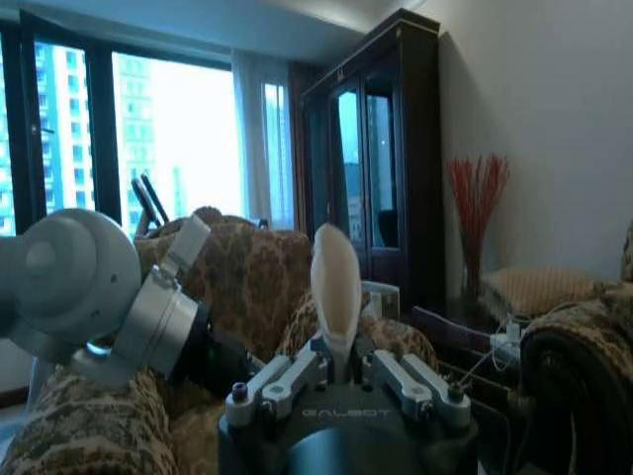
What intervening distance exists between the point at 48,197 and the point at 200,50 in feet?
5.249

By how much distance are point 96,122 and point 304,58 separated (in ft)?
6.463

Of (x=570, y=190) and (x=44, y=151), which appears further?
(x=44, y=151)

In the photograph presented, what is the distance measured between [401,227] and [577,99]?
1.128 m

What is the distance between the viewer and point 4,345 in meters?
2.467

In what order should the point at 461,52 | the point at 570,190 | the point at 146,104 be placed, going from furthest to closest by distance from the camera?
the point at 146,104 > the point at 461,52 > the point at 570,190

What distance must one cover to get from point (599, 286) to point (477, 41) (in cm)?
158.9

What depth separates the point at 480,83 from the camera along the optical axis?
2191mm

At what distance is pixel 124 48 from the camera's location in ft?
9.088

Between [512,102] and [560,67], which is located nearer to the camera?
[560,67]

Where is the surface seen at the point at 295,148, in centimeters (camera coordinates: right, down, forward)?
(-28.9, -82.8, 378.3)

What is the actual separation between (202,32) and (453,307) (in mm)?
2563

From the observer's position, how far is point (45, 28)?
2384 millimetres

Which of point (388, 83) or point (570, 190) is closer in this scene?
point (570, 190)

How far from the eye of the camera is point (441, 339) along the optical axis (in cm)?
160.5

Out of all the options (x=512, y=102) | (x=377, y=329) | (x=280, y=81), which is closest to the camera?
(x=377, y=329)

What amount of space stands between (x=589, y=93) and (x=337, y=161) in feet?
6.252

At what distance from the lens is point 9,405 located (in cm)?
257.0

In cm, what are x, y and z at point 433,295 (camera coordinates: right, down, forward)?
(88.0, 30.6, 247.5)

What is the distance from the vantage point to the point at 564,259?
1.793 meters

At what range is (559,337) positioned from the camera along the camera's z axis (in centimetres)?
107.2

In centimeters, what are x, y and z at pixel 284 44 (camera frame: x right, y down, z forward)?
(-33.5, -140.7, 302.3)

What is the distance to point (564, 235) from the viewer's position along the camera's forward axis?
1.789 m
